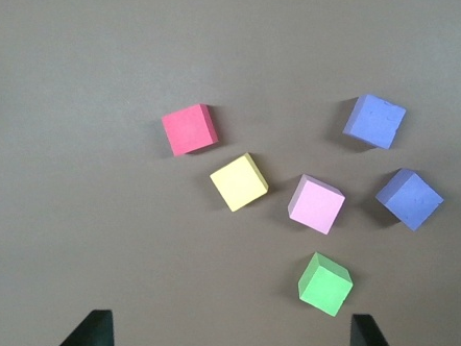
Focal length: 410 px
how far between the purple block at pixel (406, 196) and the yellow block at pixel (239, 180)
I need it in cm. 23.8 cm.
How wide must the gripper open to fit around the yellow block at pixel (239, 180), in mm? 63 mm.
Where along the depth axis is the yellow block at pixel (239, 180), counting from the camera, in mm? 579 mm.
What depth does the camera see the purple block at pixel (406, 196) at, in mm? 572 mm.
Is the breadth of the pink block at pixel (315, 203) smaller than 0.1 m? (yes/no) Yes.
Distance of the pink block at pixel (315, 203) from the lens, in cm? 57.7 cm.
